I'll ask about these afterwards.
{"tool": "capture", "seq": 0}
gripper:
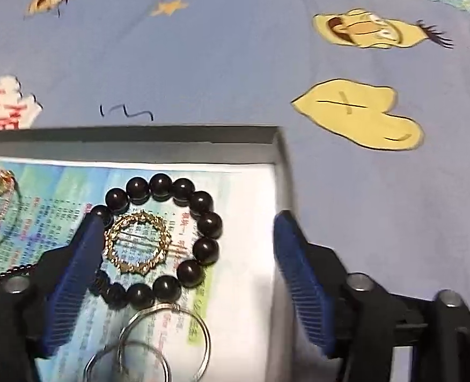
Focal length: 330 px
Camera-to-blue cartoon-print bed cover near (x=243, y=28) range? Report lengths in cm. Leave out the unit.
31.7

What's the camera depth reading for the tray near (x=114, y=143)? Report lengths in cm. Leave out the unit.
20.6

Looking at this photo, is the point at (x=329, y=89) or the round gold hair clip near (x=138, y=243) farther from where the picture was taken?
point at (x=329, y=89)

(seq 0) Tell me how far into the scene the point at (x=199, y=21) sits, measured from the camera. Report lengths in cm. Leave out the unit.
33.4

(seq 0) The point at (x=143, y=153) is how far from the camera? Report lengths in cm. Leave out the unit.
20.9

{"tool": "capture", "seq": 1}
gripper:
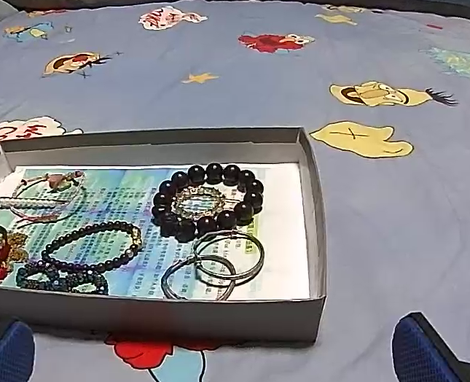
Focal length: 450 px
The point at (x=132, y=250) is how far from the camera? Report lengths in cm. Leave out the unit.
30.0

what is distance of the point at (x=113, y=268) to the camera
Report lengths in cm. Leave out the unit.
29.1

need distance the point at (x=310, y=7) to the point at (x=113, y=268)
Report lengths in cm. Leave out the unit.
91.3

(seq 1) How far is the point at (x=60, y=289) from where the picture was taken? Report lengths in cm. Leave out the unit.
27.4

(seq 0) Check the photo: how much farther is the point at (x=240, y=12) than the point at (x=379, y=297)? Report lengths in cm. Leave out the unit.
25.9

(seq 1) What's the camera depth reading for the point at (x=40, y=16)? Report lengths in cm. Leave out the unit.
104.2

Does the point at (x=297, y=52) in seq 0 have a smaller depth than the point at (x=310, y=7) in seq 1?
Yes

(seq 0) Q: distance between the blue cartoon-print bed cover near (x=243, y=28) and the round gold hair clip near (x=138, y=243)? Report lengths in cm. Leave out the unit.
24.9

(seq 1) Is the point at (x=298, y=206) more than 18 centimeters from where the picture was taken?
Yes

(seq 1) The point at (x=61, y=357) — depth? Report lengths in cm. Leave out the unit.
22.6

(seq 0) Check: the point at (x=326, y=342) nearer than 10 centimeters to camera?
Yes

